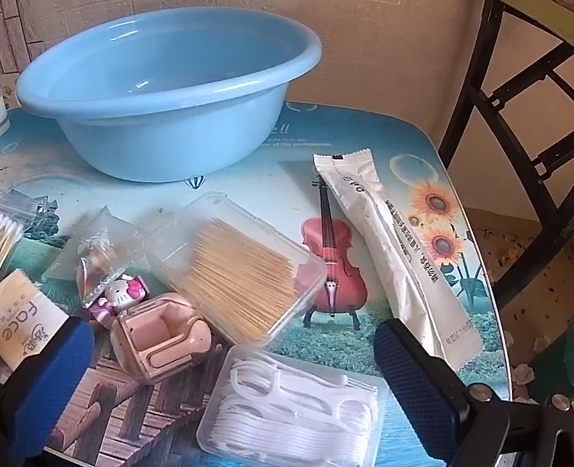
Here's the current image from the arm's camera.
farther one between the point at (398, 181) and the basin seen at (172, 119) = the point at (398, 181)
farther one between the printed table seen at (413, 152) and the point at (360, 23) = the point at (360, 23)
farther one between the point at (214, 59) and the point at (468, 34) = the point at (468, 34)
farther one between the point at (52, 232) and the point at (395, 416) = the point at (52, 232)
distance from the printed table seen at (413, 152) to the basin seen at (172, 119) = 23.6 cm
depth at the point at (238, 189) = 25.2 cm
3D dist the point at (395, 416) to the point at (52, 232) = 25.8 cm
